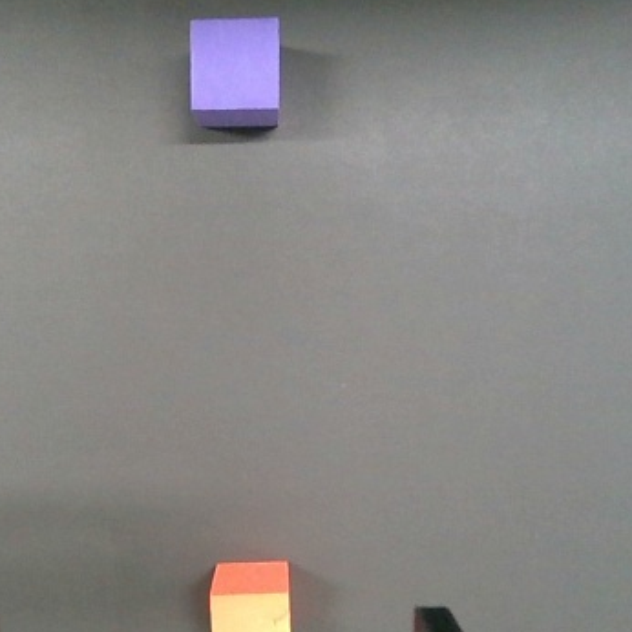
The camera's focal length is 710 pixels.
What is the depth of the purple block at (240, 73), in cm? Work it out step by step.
Real size: about 6.4 cm
Opposite edges: (189, 73), (280, 73)
Apparent size = 280 - 189 = 91 px
Distance = focal length * real size / apparent size = 710 * 6.4 / 91 = 49.9 cm
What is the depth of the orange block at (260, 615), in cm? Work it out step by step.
Real size: about 6.4 cm
Opposite edges: (209, 615), (291, 615)
Apparent size = 291 - 209 = 82 px
Distance = focal length * real size / apparent size = 710 * 6.4 / 82 = 55.4 cm
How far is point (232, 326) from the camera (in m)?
0.568
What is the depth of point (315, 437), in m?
0.577
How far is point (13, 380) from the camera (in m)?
0.586
